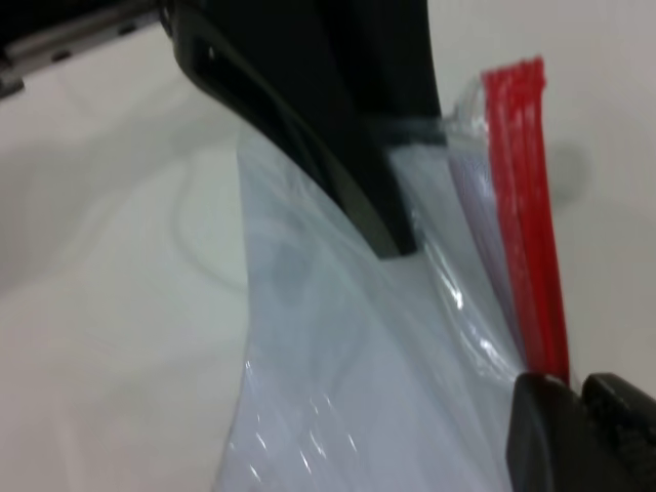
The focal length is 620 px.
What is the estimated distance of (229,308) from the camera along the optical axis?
0.351m

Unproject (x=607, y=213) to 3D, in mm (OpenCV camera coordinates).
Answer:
(138, -18, 306)

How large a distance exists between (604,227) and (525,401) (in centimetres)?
21.8

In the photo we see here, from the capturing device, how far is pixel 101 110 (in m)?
0.445

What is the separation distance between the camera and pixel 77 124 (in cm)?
44.7

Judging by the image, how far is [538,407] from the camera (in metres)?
0.109

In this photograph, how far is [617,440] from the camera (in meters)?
0.114

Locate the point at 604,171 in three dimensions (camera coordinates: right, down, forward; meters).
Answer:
(0.141, -0.040, 0.314)

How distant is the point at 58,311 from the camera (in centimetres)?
38.7

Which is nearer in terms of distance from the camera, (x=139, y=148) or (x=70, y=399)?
(x=70, y=399)

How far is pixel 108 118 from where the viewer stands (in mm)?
440

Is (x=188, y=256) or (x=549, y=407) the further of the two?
(x=188, y=256)

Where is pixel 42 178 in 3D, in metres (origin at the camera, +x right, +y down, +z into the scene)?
(-0.194, -0.050, 0.437)

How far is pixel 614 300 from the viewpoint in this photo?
28.9 centimetres

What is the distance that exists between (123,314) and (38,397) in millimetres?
68

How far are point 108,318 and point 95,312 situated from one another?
0.035 ft

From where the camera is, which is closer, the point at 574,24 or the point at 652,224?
the point at 652,224

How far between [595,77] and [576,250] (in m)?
0.101

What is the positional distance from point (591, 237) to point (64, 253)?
313 mm

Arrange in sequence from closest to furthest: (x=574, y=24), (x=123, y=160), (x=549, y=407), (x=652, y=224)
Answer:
1. (x=549, y=407)
2. (x=652, y=224)
3. (x=574, y=24)
4. (x=123, y=160)

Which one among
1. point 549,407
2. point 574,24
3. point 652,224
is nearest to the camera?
point 549,407

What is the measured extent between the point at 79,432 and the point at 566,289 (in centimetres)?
26.9

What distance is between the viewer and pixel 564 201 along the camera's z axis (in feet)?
1.033
